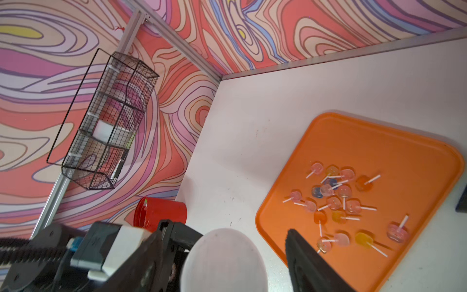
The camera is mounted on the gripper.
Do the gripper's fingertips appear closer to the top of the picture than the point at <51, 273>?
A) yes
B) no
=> A
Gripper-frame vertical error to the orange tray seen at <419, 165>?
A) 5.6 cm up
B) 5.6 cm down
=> B
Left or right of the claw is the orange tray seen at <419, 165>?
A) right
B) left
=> A
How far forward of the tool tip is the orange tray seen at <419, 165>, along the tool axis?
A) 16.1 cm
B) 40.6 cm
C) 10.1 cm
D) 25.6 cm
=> A
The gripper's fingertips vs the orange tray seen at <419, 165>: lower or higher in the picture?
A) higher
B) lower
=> B
